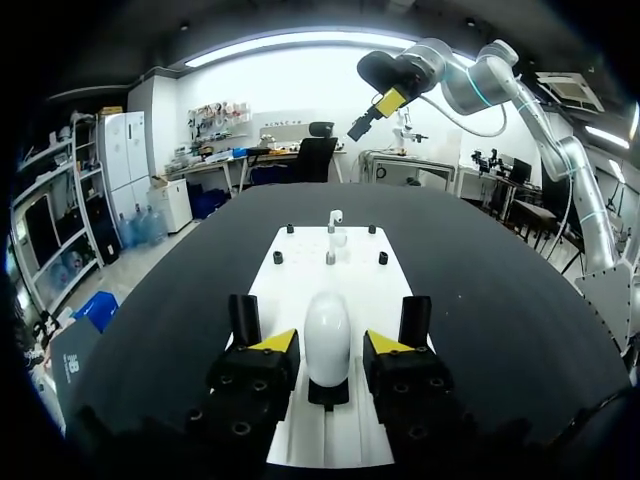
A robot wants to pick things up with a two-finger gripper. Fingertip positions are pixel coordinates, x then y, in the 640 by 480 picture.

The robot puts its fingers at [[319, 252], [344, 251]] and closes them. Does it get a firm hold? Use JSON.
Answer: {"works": true}

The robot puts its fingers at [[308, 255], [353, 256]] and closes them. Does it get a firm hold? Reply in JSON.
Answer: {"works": true}

